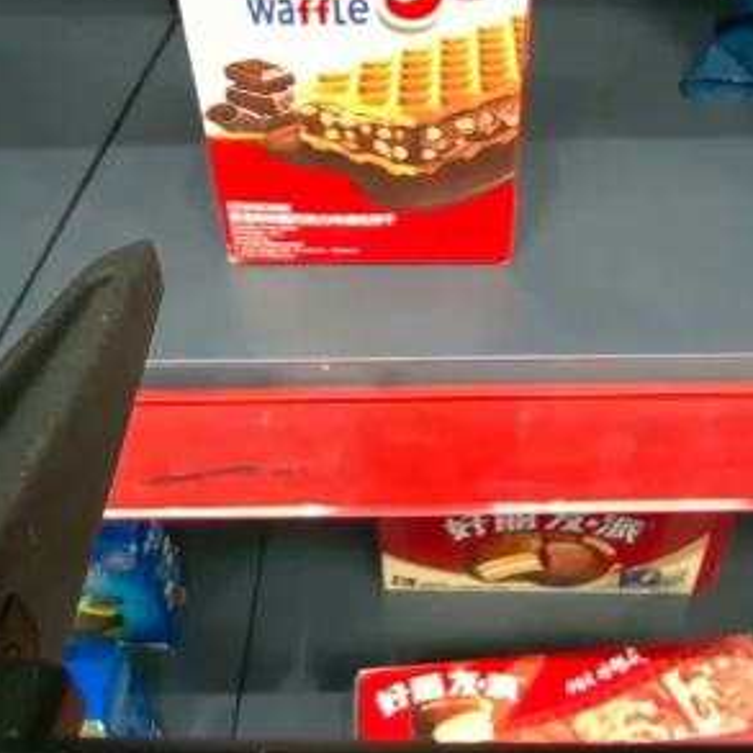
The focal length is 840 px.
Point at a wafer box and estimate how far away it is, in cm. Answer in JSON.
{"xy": [353, 42], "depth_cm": 25.9}
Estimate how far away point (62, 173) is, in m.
0.350
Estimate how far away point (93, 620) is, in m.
0.610
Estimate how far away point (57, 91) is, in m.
0.411
